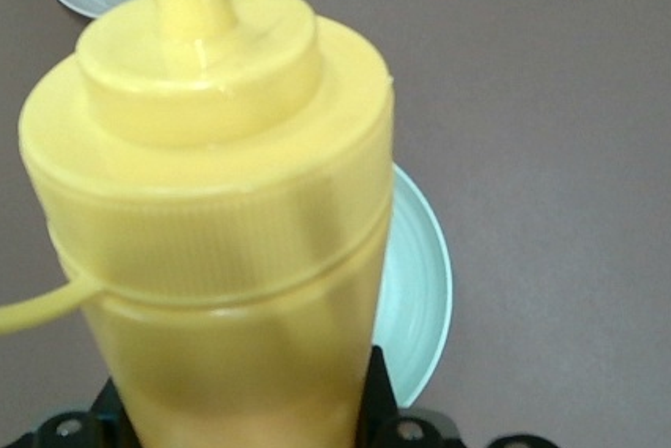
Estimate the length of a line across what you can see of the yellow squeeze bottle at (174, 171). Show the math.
Physical size ≈ 5.2 cm
Edges: (29, 171), (392, 171)
Size in the image = 392 − 29 = 363 px
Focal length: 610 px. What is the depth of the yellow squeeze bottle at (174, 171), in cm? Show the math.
Depth = focal length × physical size ÷ size in the image = 610 × 5.2 ÷ 363 = 8.7 cm
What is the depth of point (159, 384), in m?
0.10
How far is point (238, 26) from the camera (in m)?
0.09
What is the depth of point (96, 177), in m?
0.08
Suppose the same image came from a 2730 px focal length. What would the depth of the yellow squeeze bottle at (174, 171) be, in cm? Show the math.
Depth = focal length × physical size ÷ size in the image = 2730 × 5.2 ÷ 363 = 39.1 cm
